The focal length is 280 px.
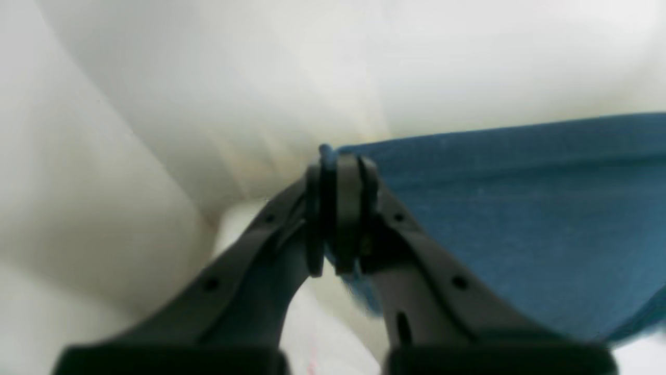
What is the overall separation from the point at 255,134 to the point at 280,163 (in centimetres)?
8.7

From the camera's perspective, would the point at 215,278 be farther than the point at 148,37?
No

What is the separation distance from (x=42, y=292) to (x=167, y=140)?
32.5 centimetres

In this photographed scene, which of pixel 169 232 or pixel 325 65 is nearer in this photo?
pixel 325 65

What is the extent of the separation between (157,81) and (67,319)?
0.434 meters

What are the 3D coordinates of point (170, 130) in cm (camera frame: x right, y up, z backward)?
(-34.0, 12.1, -57.0)

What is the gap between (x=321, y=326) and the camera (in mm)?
521

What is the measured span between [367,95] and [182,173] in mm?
457

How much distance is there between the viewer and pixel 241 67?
0.474 metres

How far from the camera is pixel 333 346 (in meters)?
0.496

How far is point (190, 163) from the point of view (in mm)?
631

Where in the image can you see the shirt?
(521, 220)

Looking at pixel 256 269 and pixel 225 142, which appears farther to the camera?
pixel 225 142

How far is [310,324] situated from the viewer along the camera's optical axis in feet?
1.722

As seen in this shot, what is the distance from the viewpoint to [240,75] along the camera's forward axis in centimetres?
48.5

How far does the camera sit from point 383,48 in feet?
1.464

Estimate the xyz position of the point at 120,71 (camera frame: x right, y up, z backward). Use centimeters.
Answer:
(-37.5, 20.5, -48.1)

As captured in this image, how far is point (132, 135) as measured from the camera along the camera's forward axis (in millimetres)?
572
